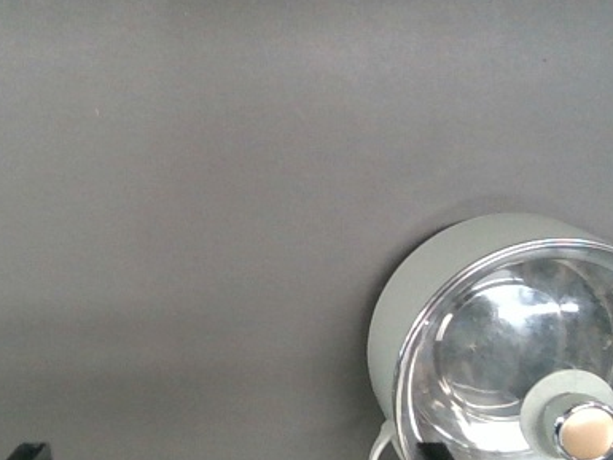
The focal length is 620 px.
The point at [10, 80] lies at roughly 21.3 inches from the camera.
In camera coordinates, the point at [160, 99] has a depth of 21.7 inches.
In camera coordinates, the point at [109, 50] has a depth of 21.3 inches.
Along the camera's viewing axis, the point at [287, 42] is 21.7 inches out.
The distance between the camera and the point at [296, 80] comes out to 21.9 inches.
